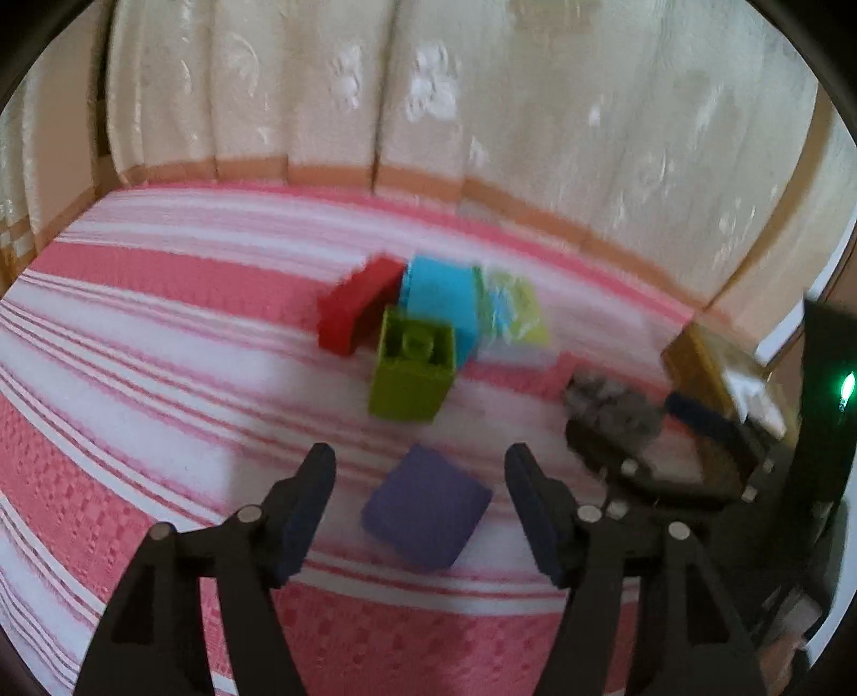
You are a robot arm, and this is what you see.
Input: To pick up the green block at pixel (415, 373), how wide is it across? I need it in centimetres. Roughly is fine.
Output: 3 cm
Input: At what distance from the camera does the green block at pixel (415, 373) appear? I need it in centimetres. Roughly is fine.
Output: 13 cm
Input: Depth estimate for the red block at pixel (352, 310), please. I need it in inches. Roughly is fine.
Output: 6 in
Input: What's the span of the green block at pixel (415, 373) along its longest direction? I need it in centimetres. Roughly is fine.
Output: 5 cm
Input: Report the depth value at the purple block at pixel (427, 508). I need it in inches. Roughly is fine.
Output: 5 in
